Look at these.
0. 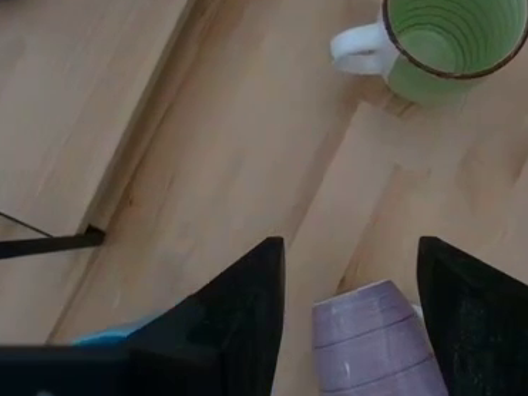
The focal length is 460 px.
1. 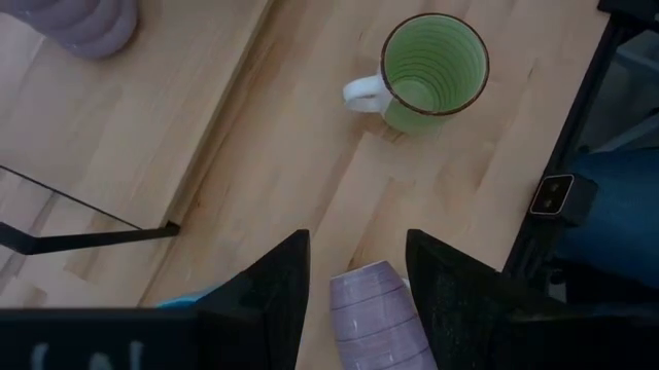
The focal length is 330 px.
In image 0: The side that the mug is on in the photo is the right.
